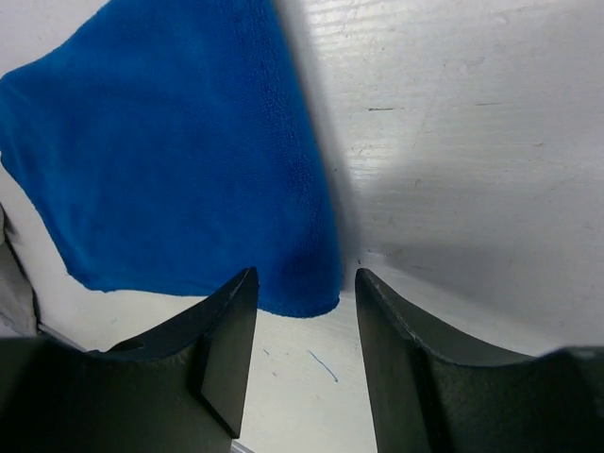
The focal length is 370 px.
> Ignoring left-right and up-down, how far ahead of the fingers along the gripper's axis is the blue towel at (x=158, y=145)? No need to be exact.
roughly 78 mm
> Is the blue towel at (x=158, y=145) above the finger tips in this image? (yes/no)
yes
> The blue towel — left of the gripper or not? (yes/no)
yes
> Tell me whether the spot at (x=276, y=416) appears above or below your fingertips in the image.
below
